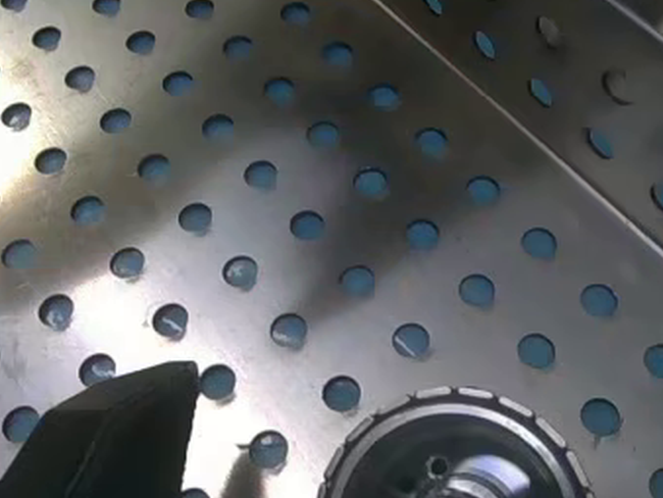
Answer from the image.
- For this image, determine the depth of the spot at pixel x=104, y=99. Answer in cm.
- 16.3cm, roughly.
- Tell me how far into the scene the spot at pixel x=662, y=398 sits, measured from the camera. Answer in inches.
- It's about 4.7in away.
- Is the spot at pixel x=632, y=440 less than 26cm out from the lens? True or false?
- True.
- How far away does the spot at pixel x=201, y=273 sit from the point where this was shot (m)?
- It's 0.141m away.
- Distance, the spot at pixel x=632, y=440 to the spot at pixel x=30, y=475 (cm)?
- About 8.8cm, straight-line.
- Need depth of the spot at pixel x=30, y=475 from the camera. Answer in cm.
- Looks like 6.9cm.
